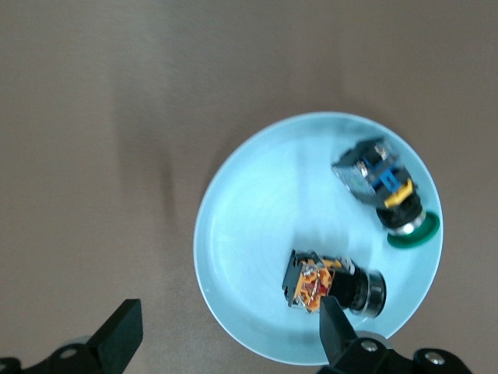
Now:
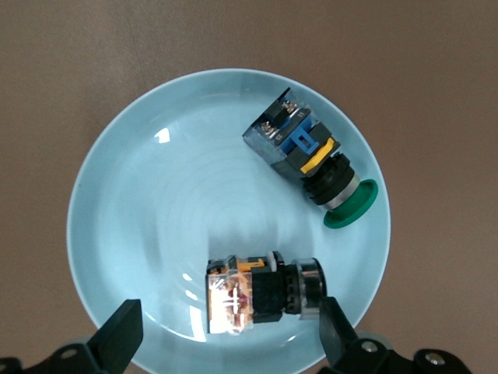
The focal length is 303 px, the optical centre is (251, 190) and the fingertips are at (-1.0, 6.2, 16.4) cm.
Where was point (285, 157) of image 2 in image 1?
[374, 194]
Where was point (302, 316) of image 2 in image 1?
[360, 313]
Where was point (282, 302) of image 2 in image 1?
[350, 298]
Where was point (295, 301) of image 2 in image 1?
[359, 300]
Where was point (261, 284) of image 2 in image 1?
[340, 281]
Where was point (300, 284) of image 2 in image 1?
[368, 290]
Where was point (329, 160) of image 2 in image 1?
[405, 197]
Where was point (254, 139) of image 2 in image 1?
[344, 171]
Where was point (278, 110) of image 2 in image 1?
[372, 154]
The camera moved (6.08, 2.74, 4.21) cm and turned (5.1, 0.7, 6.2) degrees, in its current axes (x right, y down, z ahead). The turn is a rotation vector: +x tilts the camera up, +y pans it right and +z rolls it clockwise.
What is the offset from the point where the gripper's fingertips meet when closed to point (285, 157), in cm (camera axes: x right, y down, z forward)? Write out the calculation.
In image 1: (374, 194)
Lens distortion: small
Corrected for the turn = (374, 194) rotated by (-5.1, -0.7, -6.2) degrees = (371, 208)
Parallax in x = 371 − 285 = 86 px
Pixels from centre = 371 − 251 = 120 px
Depth = (focal length × move right − pixels from centre × move ahead) ÷ parallax = (303 × 6.08 − 120 × 4.21) ÷ 86 = (1842.24 − 505.2) ÷ 86 = 1337.04 ÷ 86 = 15.5 cm
Right of the camera = (x − centre x) × depth ÷ focal length = (285 − 251) × 15.5 ÷ 303 = 1.7 cm
Down from the camera = (y − centre y) × depth ÷ focal length = (157 − 190) × 15.5 ÷ 303 = -1.7 cm
Offset = (right, down, depth) − fingertips = (1.7, -1.7, 15.5) − (-1.0, 6.2, 16.4) = (2.7, -7.9, -0.9) cm
If I closed now, would that point be between the fingertips? no
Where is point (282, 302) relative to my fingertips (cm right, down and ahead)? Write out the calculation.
In image 1: (350, 298)
Lens distortion: small
Corrected for the turn = (350, 298) rotated by (-5.1, -0.7, -6.2) degrees = (362, 317)
Parallax in x = 362 − 282 = 80 px
Pixels from centre = 362 − 251 = 111 px
Depth = (focal length × move right − pixels from centre × move ahead) ÷ parallax = (303 × 6.08 − 111 × 4.21) ÷ 80 = (1842.24 − 467.31) ÷ 80 = 1374.93 ÷ 80 = 17.2 cm
Right of the camera = (x − centre x) × depth ÷ focal length = (282 − 251) × 17.2 ÷ 303 = 1.8 cm
Down from the camera = (y − centre y) × depth ÷ focal length = (302 − 190) × 17.2 ÷ 303 = 6.4 cm
Offset = (right, down, depth) − fingertips = (1.8, 6.4, 17.2) − (-1.0, 6.2, 16.4) = (2.8, 0.2, 0.8) cm
If I closed now, would that point be between the fingertips? maybe
